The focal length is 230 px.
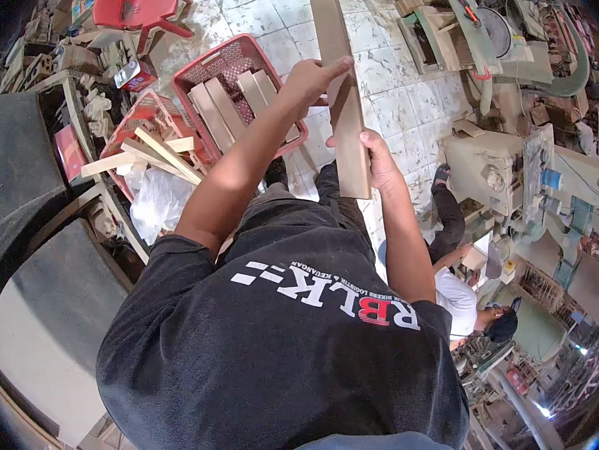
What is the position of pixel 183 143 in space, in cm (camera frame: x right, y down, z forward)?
(-36.0, -25.2, 61.8)

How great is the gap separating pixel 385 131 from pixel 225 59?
1.06m

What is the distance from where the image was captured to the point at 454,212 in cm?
125.6

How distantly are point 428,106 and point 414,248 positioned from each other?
1462mm

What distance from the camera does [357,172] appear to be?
0.37 metres

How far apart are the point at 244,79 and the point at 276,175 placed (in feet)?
1.96

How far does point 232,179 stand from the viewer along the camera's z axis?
1.028 feet

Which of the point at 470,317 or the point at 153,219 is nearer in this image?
the point at 153,219

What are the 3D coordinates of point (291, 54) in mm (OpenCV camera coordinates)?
(-52, -960, 1044)

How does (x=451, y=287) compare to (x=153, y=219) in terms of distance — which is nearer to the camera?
(x=153, y=219)

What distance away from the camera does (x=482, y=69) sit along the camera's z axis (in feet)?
2.22

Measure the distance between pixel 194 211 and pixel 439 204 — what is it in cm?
154.8

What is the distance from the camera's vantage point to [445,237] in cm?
121.5

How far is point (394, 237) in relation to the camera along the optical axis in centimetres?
40.3

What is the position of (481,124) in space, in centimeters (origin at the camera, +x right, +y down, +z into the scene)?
(157.0, -88.9, 139.5)

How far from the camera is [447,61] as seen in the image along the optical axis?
2.895 ft

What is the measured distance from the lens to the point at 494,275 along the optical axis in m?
1.24

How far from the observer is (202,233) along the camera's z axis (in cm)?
30.5

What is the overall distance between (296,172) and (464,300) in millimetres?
1161

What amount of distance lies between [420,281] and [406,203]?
147mm
